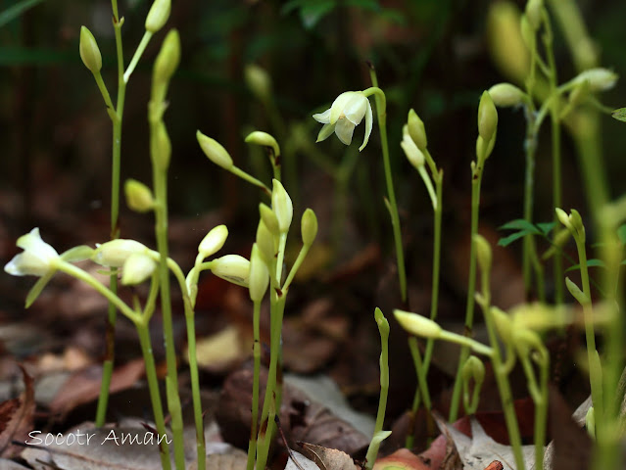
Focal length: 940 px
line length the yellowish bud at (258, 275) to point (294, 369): 17.9 centimeters.
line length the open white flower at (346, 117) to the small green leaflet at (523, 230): 7.3 centimeters.
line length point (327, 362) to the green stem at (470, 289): 16.2 centimeters.
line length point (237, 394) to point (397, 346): 6.4 centimeters.
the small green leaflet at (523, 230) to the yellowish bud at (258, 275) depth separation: 5.1 centimeters.
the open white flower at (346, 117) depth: 27.7 centimeters.
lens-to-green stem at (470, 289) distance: 30.1 centimeters.
